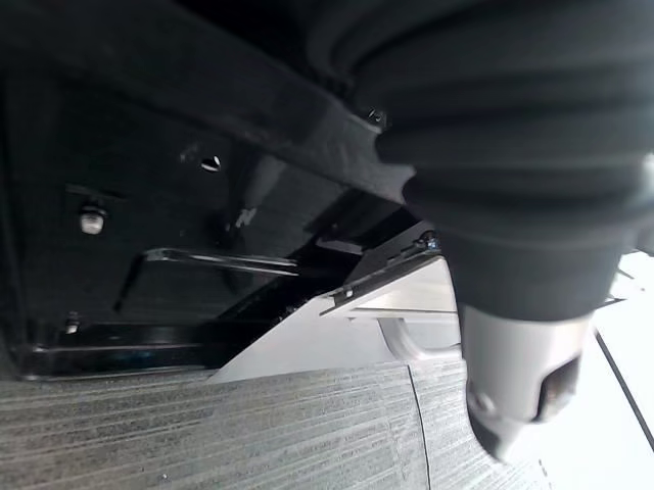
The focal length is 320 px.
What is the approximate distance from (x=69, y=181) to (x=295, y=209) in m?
0.076

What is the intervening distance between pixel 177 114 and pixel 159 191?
37 millimetres

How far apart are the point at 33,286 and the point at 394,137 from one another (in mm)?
177

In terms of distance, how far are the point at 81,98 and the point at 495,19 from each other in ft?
0.441

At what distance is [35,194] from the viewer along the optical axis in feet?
0.352

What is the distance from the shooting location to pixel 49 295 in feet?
0.514

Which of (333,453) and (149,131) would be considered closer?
(149,131)

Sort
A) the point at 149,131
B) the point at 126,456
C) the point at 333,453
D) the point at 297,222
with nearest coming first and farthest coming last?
the point at 149,131 → the point at 297,222 → the point at 126,456 → the point at 333,453

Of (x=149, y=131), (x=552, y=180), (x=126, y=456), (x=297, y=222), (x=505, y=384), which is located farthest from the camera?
(x=126, y=456)

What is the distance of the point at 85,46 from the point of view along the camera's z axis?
3.79 inches

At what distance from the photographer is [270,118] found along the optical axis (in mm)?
89

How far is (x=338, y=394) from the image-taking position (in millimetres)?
801

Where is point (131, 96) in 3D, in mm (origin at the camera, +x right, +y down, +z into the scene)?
(-69, -57, 111)

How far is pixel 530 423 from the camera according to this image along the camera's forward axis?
6.7 cm

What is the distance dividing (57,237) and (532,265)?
0.526ft

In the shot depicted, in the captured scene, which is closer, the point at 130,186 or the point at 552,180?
the point at 552,180

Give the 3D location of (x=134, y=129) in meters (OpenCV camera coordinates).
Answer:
(-0.056, -0.038, 0.092)

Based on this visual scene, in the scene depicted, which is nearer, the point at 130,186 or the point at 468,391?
the point at 468,391

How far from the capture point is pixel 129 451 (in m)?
0.508

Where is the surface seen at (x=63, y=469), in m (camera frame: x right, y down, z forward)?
(-0.384, 0.299, 0.454)

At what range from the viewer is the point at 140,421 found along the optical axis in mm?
536

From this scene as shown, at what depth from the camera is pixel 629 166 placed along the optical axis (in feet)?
0.141
